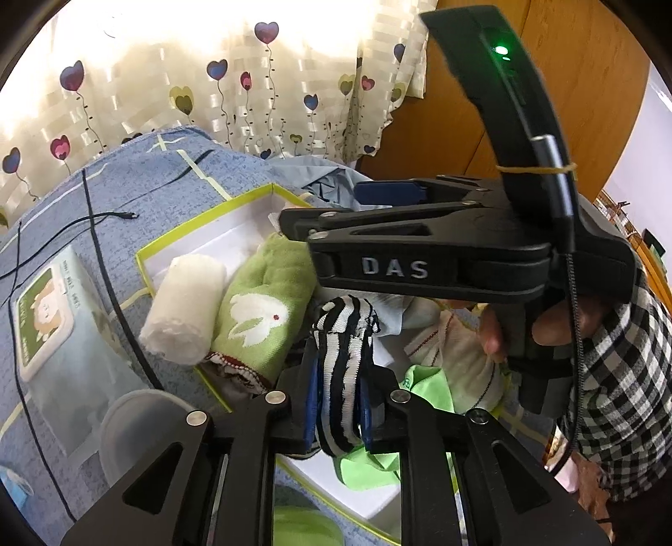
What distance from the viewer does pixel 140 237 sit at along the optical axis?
0.706ft

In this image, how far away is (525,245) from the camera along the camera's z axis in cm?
5.2

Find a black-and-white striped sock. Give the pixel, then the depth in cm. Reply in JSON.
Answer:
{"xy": [345, 357], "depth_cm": 9.9}

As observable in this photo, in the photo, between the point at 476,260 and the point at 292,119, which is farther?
the point at 292,119

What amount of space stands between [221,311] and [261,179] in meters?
0.20

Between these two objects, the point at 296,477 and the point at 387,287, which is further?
the point at 296,477

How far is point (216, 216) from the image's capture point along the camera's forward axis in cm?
21.4

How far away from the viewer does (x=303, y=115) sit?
23.11 inches

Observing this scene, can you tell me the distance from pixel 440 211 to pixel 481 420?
72mm

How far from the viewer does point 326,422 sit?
90 millimetres

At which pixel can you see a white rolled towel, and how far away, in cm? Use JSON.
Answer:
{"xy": [185, 311], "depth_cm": 12.4}

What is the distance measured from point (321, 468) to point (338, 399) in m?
0.08

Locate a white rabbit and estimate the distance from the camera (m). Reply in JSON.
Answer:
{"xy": [265, 311], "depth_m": 0.140}

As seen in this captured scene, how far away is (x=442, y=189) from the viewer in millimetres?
148

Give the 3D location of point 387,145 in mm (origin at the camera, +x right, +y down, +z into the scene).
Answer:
(192, -492, 830)

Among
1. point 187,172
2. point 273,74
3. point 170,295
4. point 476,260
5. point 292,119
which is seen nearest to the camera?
point 476,260

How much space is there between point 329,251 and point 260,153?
69.0cm

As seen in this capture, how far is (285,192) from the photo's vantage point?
239 mm

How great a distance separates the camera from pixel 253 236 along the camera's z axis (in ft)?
0.78

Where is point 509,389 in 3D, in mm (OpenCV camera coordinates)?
(124, 76, 140)
